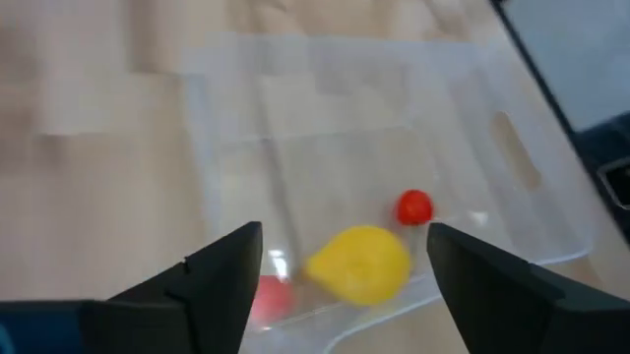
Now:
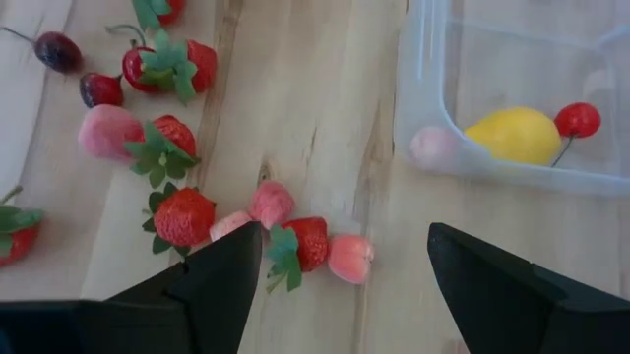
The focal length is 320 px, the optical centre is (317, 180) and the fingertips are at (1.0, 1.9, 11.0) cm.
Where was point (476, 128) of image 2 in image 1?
[319, 258]
